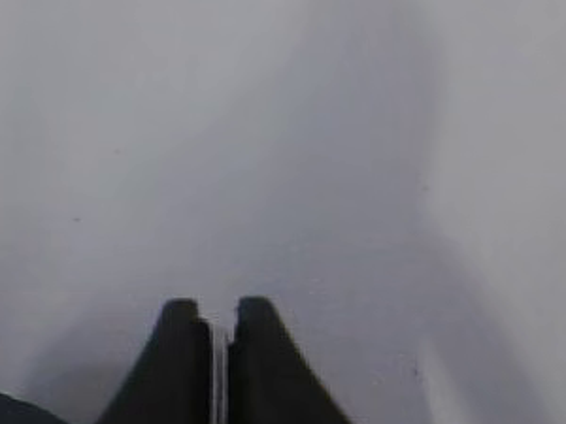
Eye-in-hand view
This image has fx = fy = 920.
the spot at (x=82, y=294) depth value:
26.5 cm
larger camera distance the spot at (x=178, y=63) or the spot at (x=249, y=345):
The spot at (x=178, y=63)
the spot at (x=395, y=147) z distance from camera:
24.1 cm
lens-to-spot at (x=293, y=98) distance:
24.9 cm
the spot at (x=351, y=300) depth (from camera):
24.4 cm
